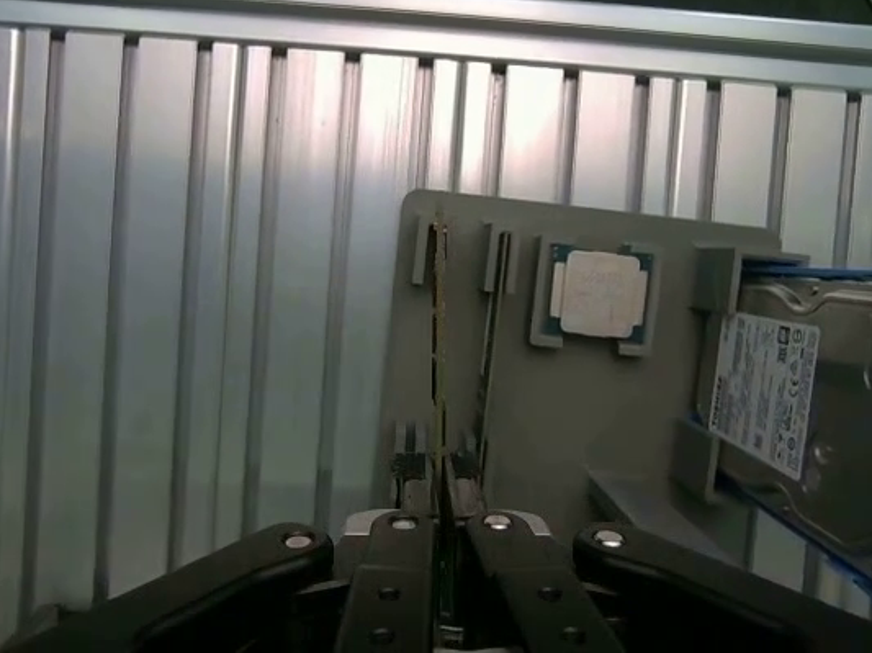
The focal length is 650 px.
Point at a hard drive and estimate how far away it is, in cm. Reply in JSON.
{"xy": [848, 490], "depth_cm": 22.9}
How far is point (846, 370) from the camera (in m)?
0.236
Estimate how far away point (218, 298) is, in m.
0.350
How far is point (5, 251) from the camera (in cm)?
34.8
